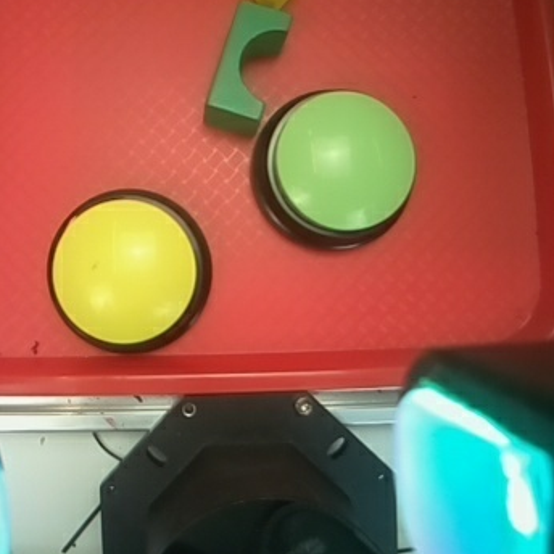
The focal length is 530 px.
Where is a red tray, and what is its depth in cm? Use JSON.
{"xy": [7, 62], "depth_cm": 30.3}
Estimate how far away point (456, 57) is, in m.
0.308
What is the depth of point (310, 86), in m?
0.304
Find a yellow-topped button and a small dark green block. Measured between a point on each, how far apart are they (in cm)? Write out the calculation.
Yellow-topped button: at (129, 269), depth ≈ 25.7 cm
Small dark green block: at (229, 65), depth ≈ 27.2 cm
Gap across the image ≈ 11.5 cm
Depth gap = 27.2 - 25.7 = 1.5 cm
Straight-line distance = sqrt(gap across the image^2 + depth gap^2) = sqrt(11.5^2 + 1.5^2) = 11.6 cm
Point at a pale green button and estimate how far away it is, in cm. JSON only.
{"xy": [339, 166], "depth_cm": 26.7}
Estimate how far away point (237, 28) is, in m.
0.271
